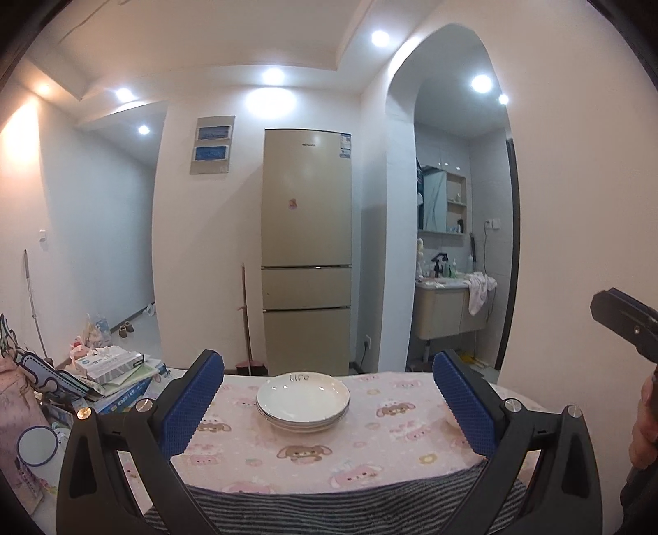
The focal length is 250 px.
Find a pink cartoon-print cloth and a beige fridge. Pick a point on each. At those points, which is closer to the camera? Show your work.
Pink cartoon-print cloth: at (398, 431), depth: about 43.4 cm
Beige fridge: at (307, 166), depth: about 133.3 cm
Compare the depths: 43.4 < 133.3
Closer to the camera: pink cartoon-print cloth
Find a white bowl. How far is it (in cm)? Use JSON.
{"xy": [309, 398], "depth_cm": 54.8}
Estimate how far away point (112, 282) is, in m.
2.341
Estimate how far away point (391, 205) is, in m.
1.556
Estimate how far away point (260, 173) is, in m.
1.740
